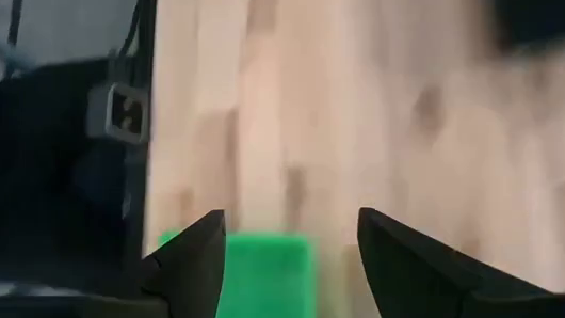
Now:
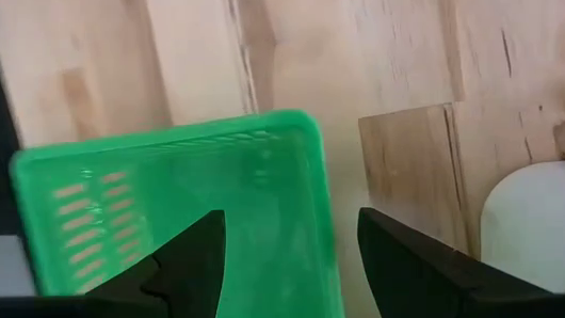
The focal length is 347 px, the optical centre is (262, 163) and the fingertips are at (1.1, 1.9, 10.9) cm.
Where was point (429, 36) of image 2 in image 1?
[382, 199]
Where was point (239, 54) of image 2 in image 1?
[283, 199]
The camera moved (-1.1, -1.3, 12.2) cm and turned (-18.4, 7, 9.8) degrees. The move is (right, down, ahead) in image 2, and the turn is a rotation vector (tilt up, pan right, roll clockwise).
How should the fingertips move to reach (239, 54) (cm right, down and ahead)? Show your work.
In image 1: (283, 199)
Lens distortion: small
Corrected for the turn = (283, 199) rotated by (18.4, -7, -9.8) degrees = (237, 86)
Parallax in y = 86 - 54 = 32 px
Pixels from centre = 86 - 163 = -77 px
Depth = (focal length * move down - pixels from centre * move ahead) / parallax = (347 * (-1.3) - (-77) * 12.2) / 32 = (-451.1 - (-939.4)) / 32 = 488.3 / 32 = 15.3 cm
Right of the camera = (x - centre x) * depth / focal length = (239 - 262) * 15.3 / 347 = -1.0 cm
Down from the camera = (y - centre y) * depth / focal length = (54 - 163) * 15.3 / 347 = -4.8 cm
Offset = (right, down, depth) - fingertips = (-1.0, -4.8, 15.3) - (1.1, 1.9, 10.9) = (-2.1, -6.7, 4.4) cm
Between the fingers? no
